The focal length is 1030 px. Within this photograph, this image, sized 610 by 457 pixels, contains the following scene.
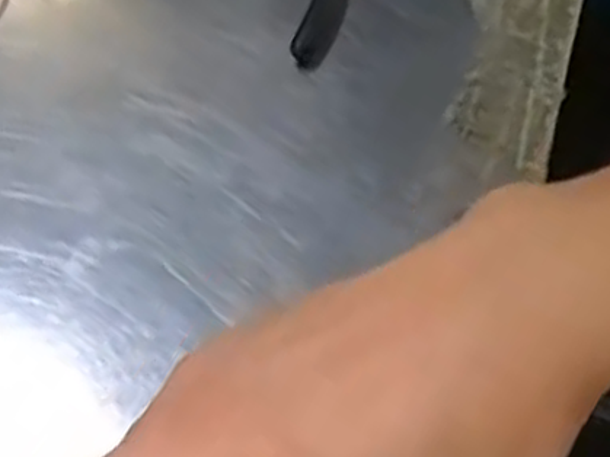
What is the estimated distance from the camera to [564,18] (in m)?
0.404

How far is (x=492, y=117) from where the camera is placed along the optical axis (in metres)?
0.379

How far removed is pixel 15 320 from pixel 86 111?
87mm

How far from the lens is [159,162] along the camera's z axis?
0.369 meters

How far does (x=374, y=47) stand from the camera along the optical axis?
39.4 centimetres

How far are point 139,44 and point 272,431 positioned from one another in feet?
0.752

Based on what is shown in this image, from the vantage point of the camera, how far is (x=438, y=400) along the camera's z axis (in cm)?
21.2

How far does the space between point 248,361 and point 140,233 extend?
139 mm

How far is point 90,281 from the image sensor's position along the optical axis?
0.344 metres

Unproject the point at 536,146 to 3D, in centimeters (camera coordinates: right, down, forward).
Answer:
(8.3, -3.0, 37.3)

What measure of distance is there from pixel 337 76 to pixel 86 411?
0.154 metres

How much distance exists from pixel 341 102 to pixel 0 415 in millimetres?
163

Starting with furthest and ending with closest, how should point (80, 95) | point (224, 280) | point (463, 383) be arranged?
1. point (80, 95)
2. point (224, 280)
3. point (463, 383)

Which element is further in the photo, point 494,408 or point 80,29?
point 80,29

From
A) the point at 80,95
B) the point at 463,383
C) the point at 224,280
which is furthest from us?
the point at 80,95

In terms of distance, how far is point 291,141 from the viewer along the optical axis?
14.73 inches

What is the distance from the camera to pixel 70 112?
381 millimetres

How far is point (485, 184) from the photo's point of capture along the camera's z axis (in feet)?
1.197

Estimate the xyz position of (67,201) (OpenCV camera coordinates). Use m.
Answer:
(-0.084, -0.009, 0.360)

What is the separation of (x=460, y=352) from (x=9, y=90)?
237 mm

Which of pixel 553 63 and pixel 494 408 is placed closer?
pixel 494 408

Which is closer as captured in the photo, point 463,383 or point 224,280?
point 463,383

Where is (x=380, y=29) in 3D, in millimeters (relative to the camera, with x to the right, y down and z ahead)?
(30, -78, 400)
